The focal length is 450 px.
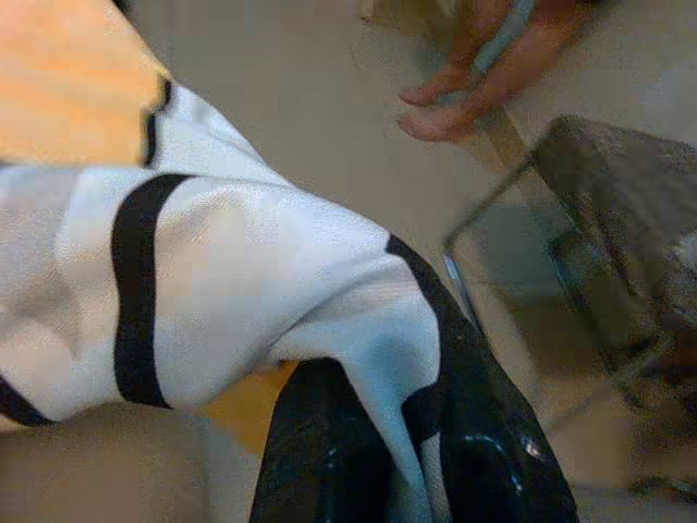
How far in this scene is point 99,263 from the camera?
79mm

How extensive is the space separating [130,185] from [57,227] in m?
0.01

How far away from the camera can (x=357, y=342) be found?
6.3 centimetres

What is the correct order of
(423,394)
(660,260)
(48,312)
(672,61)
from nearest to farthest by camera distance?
1. (423,394)
2. (48,312)
3. (660,260)
4. (672,61)

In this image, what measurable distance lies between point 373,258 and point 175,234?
0.110ft

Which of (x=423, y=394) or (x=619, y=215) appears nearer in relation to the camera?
(x=423, y=394)

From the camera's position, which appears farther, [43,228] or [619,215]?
[619,215]

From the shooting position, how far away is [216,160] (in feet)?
0.39

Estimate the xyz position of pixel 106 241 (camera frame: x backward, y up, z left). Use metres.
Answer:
(-0.078, 0.003, 0.043)

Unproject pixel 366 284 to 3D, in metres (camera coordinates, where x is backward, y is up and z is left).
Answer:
(-0.067, -0.004, -0.002)

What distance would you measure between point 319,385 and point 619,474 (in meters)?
0.98

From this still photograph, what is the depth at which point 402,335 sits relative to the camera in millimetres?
64

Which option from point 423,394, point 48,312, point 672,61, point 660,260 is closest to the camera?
point 423,394

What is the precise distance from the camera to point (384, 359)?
0.06m

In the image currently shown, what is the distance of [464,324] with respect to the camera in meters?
0.07

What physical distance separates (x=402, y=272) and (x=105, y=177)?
0.193ft

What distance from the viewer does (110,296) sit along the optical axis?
0.08 m

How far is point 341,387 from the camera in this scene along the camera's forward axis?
0.06 metres

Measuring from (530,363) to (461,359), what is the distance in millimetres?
874

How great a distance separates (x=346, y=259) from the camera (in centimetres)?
6.8

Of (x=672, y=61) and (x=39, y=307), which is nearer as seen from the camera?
(x=39, y=307)

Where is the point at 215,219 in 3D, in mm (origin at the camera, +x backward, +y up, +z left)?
(-73, 7, 23)
